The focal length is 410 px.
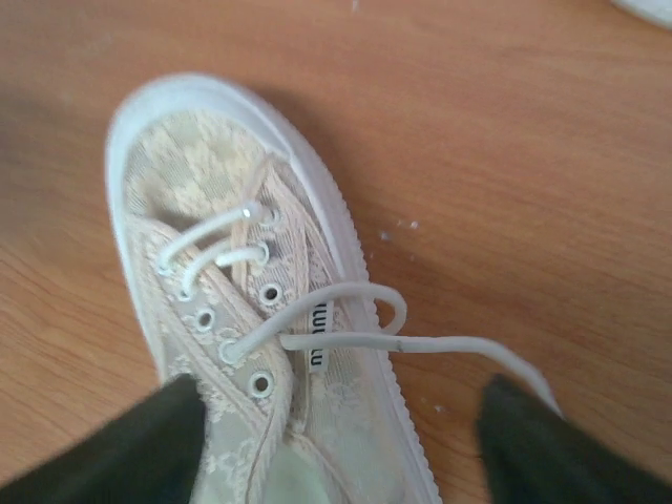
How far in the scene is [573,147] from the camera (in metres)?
0.20

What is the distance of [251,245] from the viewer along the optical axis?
0.510 feet

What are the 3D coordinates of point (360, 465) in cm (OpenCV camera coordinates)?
(0.7, 6.6, 12.6)

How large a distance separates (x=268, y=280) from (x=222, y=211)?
0.121 feet

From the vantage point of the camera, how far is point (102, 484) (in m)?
0.06

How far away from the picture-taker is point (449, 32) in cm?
22.8

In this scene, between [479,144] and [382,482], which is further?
[479,144]

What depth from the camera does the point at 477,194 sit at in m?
0.20

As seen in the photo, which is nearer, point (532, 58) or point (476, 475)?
point (476, 475)

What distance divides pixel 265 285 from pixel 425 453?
0.335 feet

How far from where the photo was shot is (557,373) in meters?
0.18

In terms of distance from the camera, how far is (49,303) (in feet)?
0.73

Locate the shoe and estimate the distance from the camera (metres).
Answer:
(210, 189), 0.172 metres

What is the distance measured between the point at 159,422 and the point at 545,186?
0.19 meters

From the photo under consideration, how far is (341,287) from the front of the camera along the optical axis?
14.9 centimetres

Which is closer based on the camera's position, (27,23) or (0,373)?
(0,373)

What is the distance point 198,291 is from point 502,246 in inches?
5.38

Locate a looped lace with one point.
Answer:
(357, 315)

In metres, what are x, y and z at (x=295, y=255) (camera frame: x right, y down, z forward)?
(-0.015, 0.002, 0.155)
